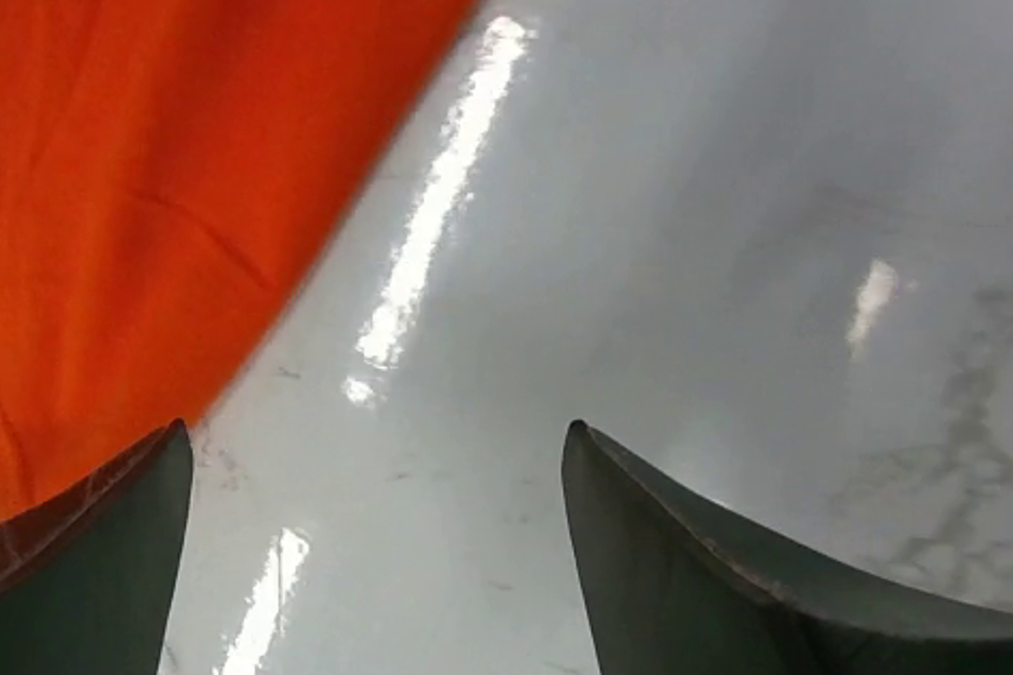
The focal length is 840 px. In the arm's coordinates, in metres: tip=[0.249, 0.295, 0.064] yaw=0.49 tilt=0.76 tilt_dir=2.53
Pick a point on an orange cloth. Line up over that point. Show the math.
Orange cloth: at (78, 73)
Spot straight below the gripper: (461, 382)
Offset right in the picture ≈ -0.099 m
Offset up in the picture ≈ 0.072 m
Picture right, in the arm's axes = (cos(yaw), sin(yaw)) = (cos(0.49), sin(0.49)) = (0.882, 0.471)
Picture up, in the arm's axes = (-sin(yaw), cos(yaw)) = (-0.471, 0.882)
Move = offset right × picture right + offset up × picture up = -0.099 × (0.882, 0.471) + 0.072 × (-0.471, 0.882) = (-0.121, 0.017) m
New position = tip + move = (0.249, 0.295) + (-0.121, 0.017) = (0.128, 0.312) m
Length of the move = √((-0.121)² + 0.017²) = 0.122 m
Lined up before the move (within 0.02 m)? 0.122 ≥ 0.02, so no
